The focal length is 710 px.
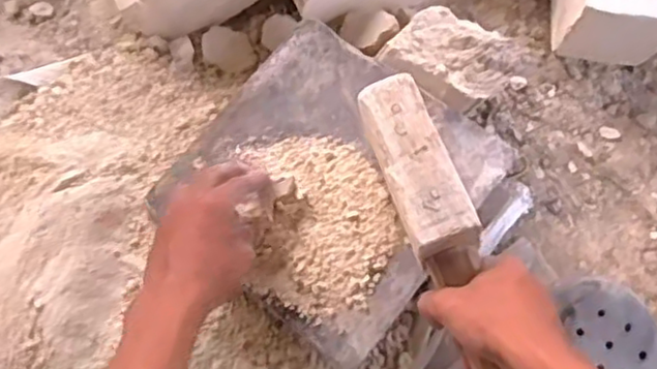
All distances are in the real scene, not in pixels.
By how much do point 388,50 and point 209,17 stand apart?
0.193 m

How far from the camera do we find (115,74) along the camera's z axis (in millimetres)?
708

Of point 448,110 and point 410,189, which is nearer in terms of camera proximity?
point 410,189

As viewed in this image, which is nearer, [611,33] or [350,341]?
[350,341]

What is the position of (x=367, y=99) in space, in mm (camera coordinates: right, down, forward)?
(31, -67, 554)

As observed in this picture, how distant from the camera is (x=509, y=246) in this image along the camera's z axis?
694 mm

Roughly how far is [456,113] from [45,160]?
1.250ft

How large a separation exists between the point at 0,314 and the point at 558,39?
59.4 cm

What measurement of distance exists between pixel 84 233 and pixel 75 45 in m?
0.235

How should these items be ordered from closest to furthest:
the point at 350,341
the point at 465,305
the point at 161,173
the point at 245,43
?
the point at 465,305 → the point at 350,341 → the point at 161,173 → the point at 245,43

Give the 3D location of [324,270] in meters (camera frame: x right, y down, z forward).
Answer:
(-0.004, 0.073, 0.610)

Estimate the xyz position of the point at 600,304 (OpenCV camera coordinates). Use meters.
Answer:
(0.226, 0.099, 0.600)

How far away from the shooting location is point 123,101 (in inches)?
27.25

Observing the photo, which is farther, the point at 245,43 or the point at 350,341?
the point at 245,43

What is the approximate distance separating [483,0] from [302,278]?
0.388 meters

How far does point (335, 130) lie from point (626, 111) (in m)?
0.316

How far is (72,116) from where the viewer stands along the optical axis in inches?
26.76

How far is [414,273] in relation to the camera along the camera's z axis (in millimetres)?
612

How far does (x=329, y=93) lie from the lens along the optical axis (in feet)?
2.184

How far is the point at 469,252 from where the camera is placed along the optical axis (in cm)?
54.0

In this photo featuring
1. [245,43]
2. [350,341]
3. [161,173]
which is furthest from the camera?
[245,43]

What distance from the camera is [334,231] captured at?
621mm

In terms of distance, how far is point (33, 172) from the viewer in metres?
0.645
